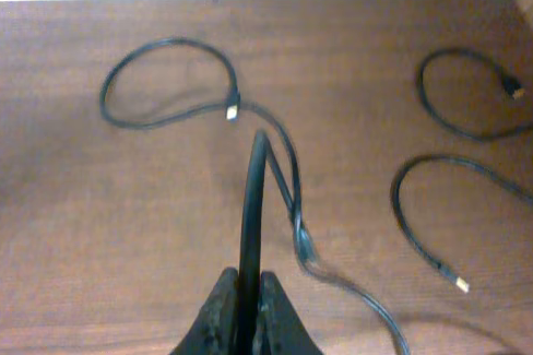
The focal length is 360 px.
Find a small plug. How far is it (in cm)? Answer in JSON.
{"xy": [512, 86], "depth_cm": 44.6}
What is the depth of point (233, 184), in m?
0.367
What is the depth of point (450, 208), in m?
0.375
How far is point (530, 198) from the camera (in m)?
0.385
